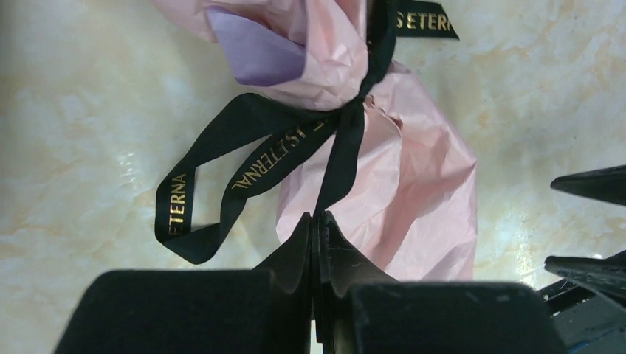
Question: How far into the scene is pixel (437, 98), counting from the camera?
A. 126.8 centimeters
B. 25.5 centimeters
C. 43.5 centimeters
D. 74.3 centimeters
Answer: B. 25.5 centimeters

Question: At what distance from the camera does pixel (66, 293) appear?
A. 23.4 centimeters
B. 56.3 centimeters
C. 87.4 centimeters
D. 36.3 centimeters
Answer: A. 23.4 centimeters

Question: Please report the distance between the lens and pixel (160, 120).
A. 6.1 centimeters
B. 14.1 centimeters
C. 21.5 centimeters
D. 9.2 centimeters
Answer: C. 21.5 centimeters

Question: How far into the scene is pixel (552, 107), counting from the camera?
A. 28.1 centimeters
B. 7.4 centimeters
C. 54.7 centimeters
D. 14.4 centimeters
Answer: A. 28.1 centimeters

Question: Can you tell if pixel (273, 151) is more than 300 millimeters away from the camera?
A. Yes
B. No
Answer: B. No

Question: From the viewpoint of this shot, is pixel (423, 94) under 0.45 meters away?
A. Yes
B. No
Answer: A. Yes

